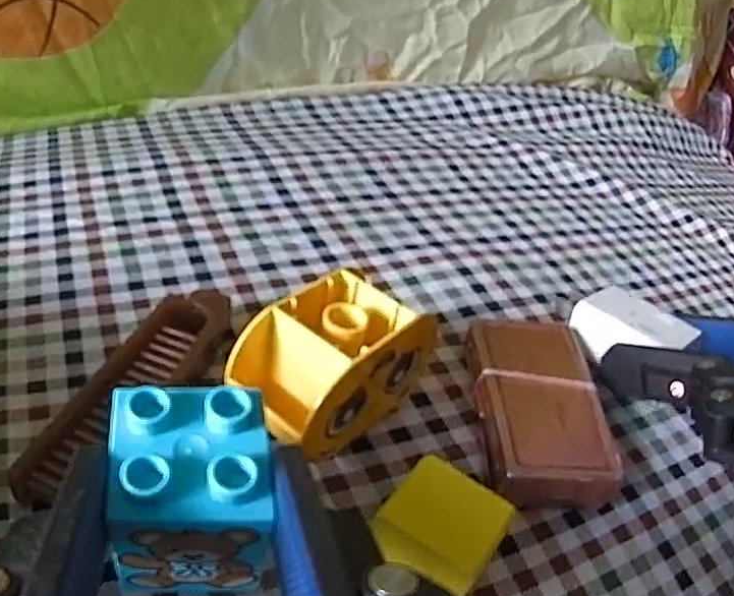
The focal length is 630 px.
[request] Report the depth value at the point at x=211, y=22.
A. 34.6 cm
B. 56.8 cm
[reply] A. 34.6 cm
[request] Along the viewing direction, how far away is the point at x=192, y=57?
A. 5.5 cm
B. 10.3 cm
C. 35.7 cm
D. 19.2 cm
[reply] C. 35.7 cm
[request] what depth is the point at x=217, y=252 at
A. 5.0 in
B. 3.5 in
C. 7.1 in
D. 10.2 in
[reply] D. 10.2 in
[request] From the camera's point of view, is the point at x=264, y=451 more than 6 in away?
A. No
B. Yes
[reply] A. No
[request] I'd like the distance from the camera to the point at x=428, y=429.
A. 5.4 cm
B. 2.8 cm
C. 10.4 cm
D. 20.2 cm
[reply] D. 20.2 cm
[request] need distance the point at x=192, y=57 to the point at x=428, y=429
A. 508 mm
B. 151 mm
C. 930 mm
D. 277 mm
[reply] D. 277 mm
